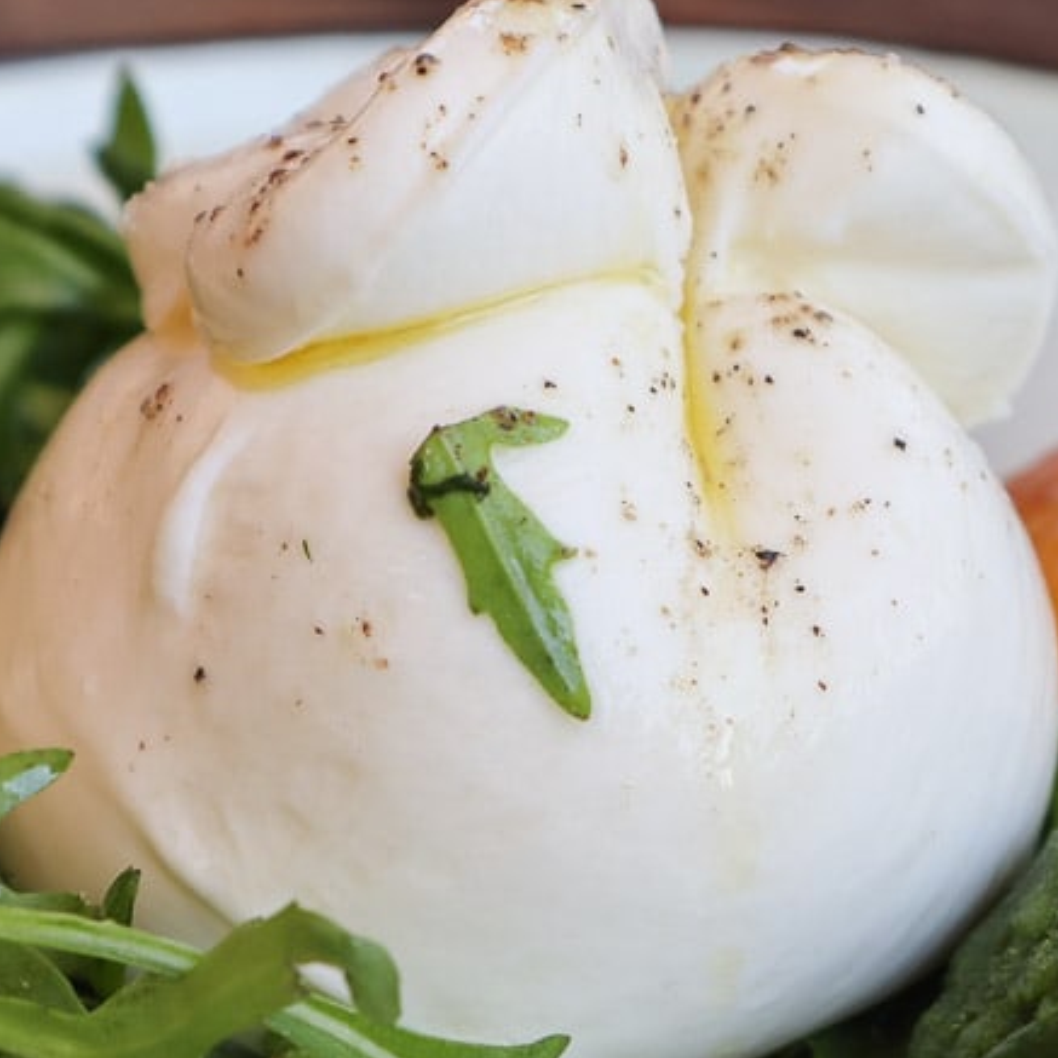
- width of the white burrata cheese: 9 centimeters.
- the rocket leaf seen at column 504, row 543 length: 2 centimeters.
